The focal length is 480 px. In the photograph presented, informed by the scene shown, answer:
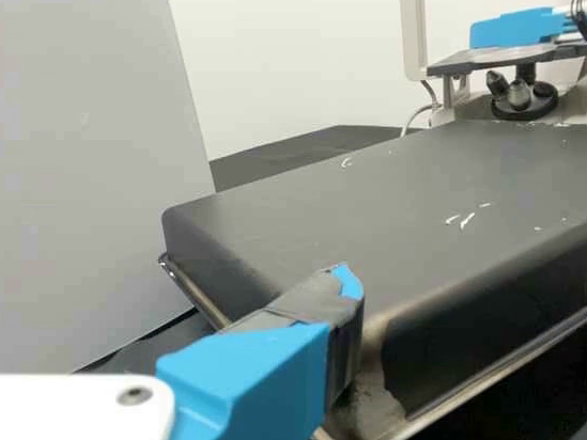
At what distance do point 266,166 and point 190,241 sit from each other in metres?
0.833

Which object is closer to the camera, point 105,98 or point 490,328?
point 490,328

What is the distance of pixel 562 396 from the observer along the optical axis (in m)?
0.290

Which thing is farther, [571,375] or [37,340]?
[37,340]

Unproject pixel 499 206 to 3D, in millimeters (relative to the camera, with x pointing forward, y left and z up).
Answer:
(298, -125, 8)

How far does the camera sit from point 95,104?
0.400 m

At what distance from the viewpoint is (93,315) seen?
16.60 inches

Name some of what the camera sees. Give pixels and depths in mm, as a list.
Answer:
- dark tray (417, 237): 276 mm

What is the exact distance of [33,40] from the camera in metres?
0.366

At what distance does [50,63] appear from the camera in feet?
1.232

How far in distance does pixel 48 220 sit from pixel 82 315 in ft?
0.293

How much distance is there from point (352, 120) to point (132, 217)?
1173mm

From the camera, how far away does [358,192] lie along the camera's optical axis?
0.368 metres

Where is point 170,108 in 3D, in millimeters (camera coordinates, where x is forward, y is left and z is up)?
(440, 114, 103)

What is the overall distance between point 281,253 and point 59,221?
0.716ft

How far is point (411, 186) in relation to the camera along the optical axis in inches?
14.23

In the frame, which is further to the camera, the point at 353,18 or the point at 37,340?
the point at 353,18

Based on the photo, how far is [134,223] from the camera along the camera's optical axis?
1.421ft
